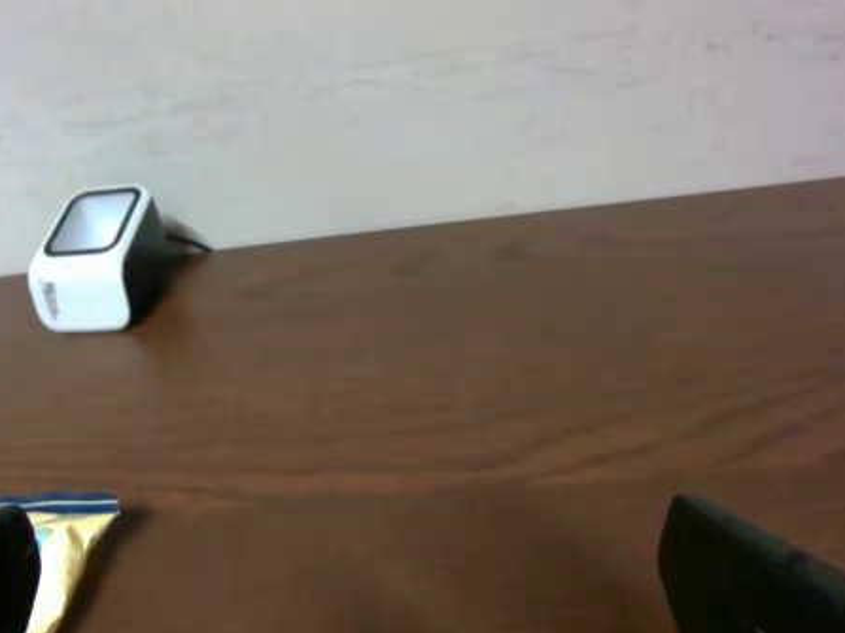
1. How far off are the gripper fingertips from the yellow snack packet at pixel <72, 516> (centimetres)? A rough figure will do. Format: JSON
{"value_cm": 25}
